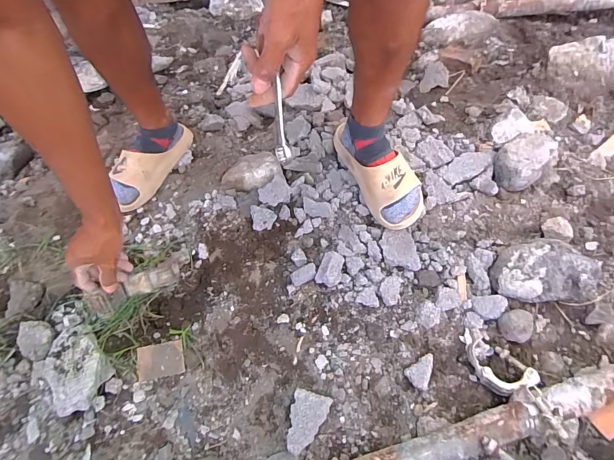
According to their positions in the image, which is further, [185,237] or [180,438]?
[185,237]

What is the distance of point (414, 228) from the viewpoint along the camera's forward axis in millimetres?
729

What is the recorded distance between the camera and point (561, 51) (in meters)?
0.928

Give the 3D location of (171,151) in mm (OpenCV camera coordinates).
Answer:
(-322, -187, 856)

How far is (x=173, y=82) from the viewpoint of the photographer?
1.194 metres

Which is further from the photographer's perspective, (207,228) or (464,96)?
(464,96)

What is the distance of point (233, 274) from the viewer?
696mm

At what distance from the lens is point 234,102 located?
0.991 metres

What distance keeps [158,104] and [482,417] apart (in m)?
0.826

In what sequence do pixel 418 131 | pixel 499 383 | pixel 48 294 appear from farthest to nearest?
pixel 418 131
pixel 48 294
pixel 499 383

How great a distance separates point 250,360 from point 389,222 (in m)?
0.368

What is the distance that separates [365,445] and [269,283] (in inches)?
12.32

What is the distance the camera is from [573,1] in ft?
3.951

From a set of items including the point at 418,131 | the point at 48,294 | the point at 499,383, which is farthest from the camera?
the point at 418,131

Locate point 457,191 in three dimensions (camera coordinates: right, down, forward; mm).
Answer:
(321, -82, 772)

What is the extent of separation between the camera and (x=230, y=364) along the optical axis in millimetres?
636

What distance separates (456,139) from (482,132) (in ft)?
0.244

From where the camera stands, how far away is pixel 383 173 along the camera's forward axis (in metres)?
0.697

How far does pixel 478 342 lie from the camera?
0.628 metres

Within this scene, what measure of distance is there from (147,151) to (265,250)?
1.211 feet

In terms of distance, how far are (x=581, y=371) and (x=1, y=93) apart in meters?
0.883

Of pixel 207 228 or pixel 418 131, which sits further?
pixel 418 131

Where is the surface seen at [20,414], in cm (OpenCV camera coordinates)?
(-46.9, 30.2, 59.0)
